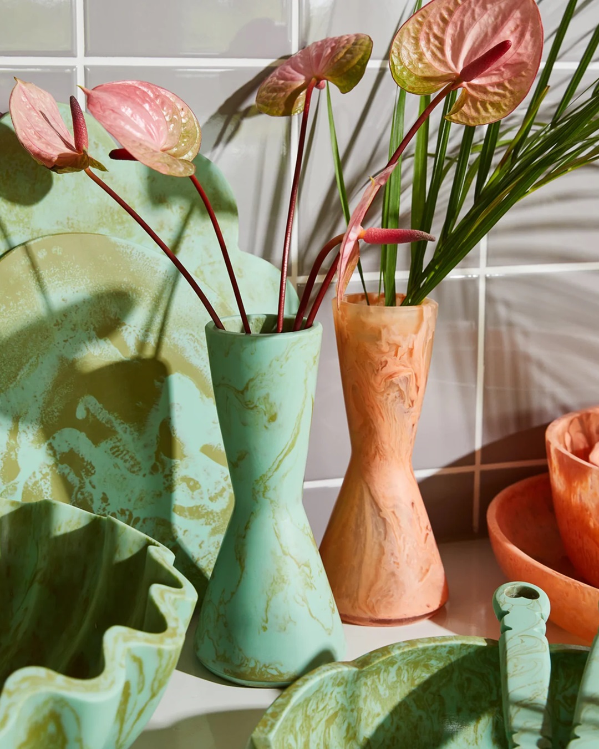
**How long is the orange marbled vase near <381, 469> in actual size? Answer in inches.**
10.7 inches

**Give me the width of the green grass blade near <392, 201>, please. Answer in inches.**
0.6 inches

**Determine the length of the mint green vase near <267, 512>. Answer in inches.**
11.2 inches

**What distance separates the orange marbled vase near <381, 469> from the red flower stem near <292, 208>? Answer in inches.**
9.1 inches

